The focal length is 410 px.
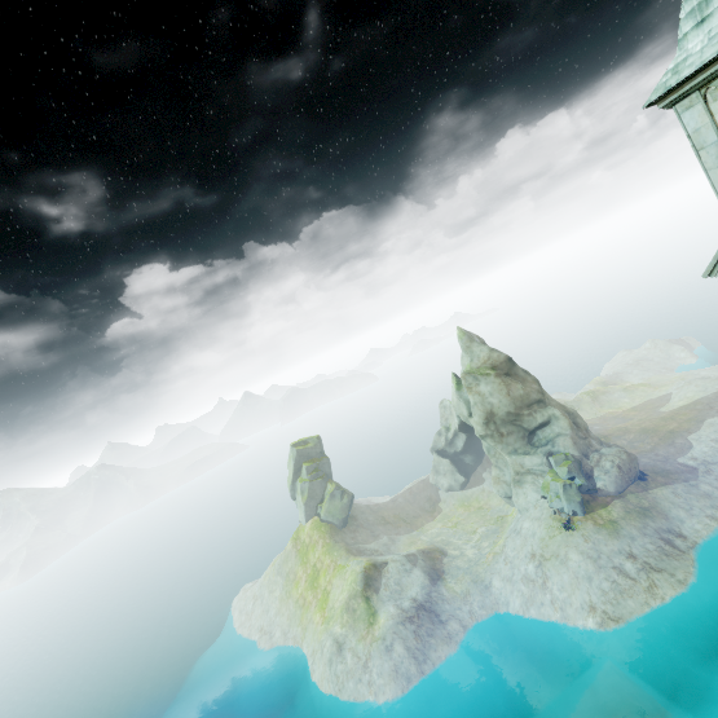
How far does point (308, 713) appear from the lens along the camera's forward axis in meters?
57.4

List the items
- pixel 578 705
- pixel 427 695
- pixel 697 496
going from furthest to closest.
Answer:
pixel 697 496 → pixel 427 695 → pixel 578 705

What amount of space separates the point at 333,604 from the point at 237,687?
74.0 feet

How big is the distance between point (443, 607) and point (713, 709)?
28.0 m

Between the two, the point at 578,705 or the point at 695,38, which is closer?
the point at 695,38

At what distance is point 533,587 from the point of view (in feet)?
177

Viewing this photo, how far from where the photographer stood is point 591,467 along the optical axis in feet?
199

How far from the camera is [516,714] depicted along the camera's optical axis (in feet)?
151

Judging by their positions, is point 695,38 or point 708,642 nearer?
point 695,38

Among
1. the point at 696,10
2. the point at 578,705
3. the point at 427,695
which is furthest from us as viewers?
the point at 427,695

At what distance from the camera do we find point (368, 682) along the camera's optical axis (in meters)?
53.0

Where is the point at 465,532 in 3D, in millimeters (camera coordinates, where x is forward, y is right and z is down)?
(72160, 17856, 29056)

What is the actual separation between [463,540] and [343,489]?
76.7 ft

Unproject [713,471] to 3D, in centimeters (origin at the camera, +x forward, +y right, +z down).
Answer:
(6187, 5079, 1592)

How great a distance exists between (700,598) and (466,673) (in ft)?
87.1

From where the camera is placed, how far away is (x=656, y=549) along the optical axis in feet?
169

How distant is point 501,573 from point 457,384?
30669 mm

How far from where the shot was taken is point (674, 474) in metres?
61.9

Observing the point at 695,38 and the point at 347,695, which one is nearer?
the point at 695,38

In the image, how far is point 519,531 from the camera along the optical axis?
2374 inches

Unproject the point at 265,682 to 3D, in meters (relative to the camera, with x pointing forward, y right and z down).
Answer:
(66.20, -14.47, 49.73)

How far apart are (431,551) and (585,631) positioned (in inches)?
927

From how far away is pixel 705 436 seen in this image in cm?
6719
